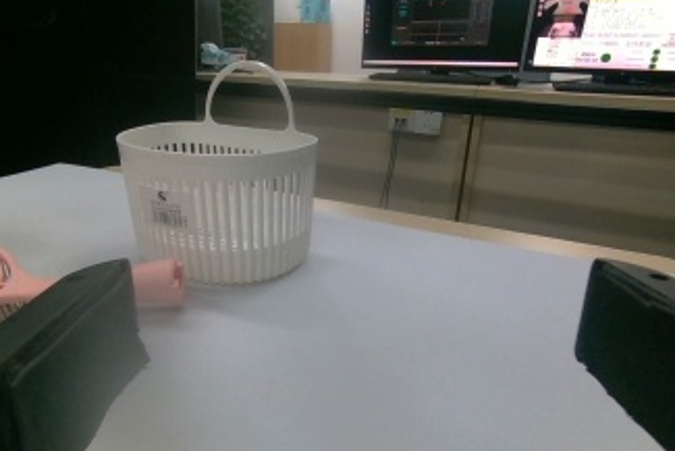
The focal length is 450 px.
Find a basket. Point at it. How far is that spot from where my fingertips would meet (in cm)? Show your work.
Where the fingertips would meet: pixel (350, 268), depth: about 11.2 cm
Basket: pixel (219, 177), depth: about 30.0 cm
Ahead = object depth - fingertip depth = 30.0 - 11.2 = 18.8 cm
Right of the fingertips: about -7.2 cm
Down from the fingertips: about -4.9 cm
Distance = sqrt(ahead^2 + right^2 + down^2) = sqrt(18.8^2 + (-7.2)^2 + (-4.9)^2) = 20.7 cm
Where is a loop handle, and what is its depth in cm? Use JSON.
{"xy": [252, 65], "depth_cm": 37.3}
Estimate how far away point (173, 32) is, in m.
1.381
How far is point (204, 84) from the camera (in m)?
1.547
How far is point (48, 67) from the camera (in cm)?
116.8
